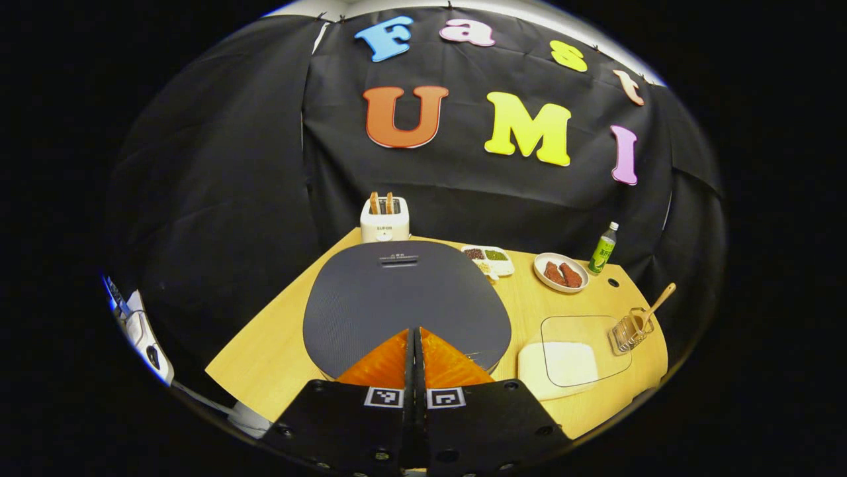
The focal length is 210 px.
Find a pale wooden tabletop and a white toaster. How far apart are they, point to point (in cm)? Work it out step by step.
Pale wooden tabletop: pixel (277, 344), depth ≈ 28.5 cm
White toaster: pixel (385, 222), depth ≈ 48.2 cm
Offset in the image plane ≈ 33.7 cm
Depth offset = 48.2 - 28.5 = 19.7 cm
Distance = √(offset in the image plane² + depth offset²) = √(33.7² + 19.7²) = 39.0 cm
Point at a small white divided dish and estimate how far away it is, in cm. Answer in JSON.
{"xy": [488, 260], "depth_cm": 61.1}
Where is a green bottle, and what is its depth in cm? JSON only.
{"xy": [603, 248], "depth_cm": 50.2}
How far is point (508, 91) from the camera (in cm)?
53.4
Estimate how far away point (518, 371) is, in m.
0.265
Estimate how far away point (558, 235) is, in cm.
74.2
